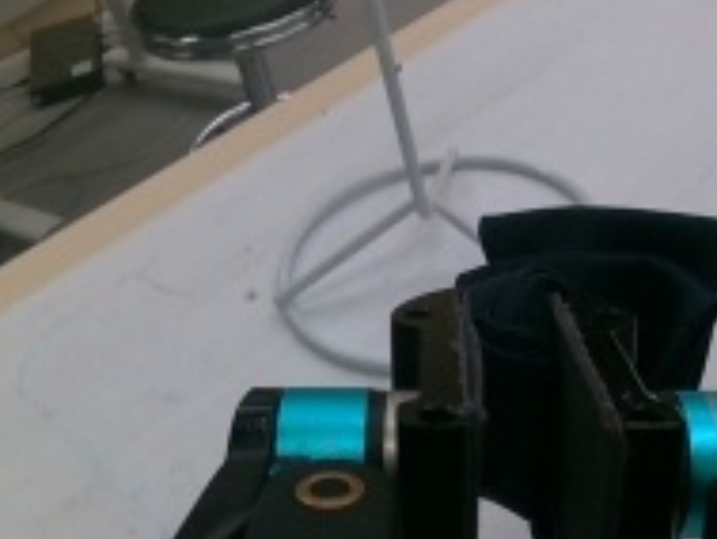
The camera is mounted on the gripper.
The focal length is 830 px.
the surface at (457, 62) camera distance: 0.478m
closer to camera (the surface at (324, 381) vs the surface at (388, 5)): The surface at (324, 381)
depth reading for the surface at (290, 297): 0.344m
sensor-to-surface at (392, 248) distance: 0.359m
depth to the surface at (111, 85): 2.182m
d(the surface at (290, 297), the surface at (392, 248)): 0.050m
